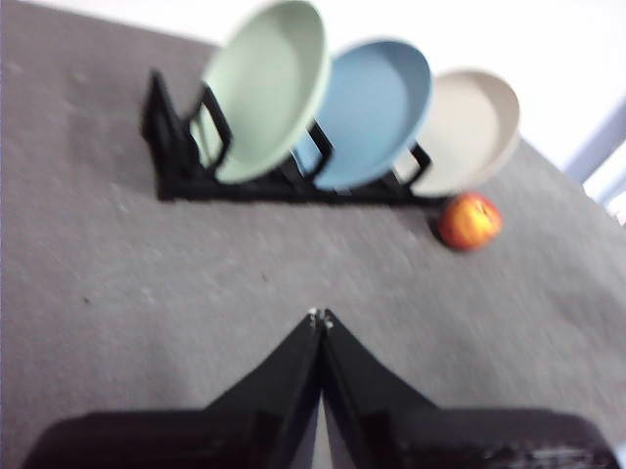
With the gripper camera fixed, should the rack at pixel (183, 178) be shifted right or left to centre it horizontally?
Right

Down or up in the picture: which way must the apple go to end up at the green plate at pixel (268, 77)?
Up

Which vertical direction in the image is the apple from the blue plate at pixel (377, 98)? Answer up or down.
Down

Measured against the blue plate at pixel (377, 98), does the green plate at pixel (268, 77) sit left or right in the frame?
Left

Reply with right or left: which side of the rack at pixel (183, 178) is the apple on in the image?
Right

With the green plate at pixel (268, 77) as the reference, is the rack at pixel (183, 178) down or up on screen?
Down

